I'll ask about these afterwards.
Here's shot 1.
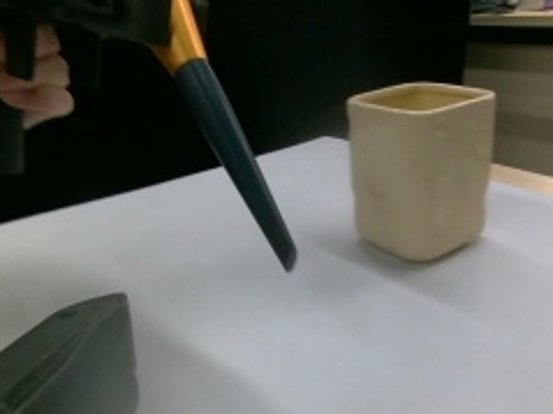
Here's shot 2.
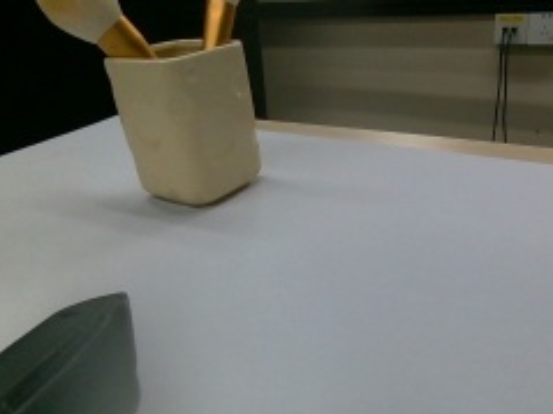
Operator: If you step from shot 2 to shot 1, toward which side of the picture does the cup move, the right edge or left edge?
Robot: right edge
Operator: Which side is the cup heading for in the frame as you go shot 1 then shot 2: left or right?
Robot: left
